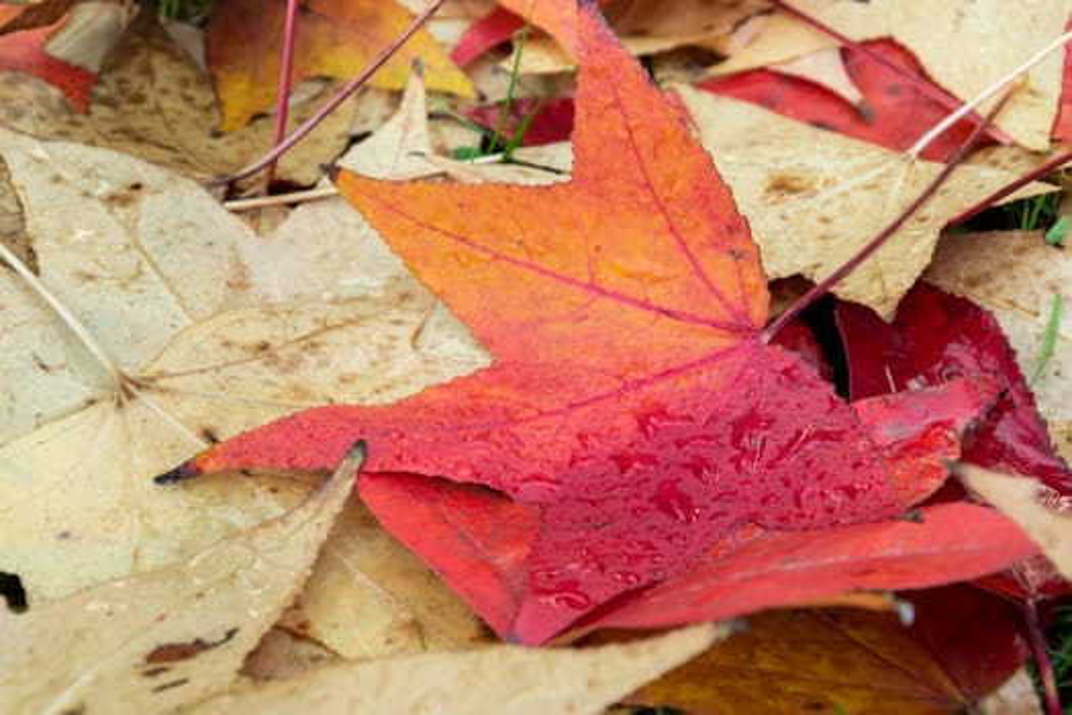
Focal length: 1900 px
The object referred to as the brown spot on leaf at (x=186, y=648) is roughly 1.4 cm long.
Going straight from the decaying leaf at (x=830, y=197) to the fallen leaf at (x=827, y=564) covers 10.0 cm.
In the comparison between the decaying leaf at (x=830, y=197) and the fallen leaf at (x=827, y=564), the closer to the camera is the fallen leaf.
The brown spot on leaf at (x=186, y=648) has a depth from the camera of 27.9 cm.
